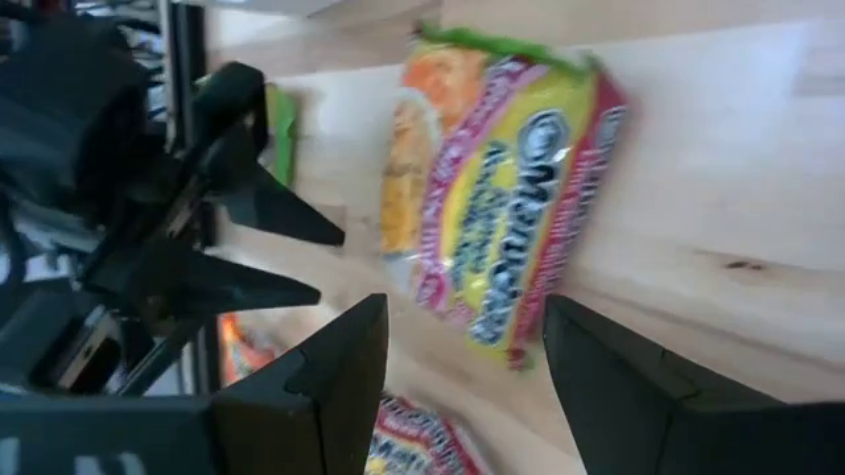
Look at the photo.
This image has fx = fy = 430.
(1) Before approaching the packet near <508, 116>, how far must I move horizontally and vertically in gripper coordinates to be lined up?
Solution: right by 19 mm and up by 43 mm
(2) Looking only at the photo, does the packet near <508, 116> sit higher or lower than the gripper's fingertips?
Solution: higher
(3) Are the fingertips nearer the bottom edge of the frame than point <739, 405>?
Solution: no
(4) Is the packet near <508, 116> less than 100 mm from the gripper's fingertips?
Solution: yes
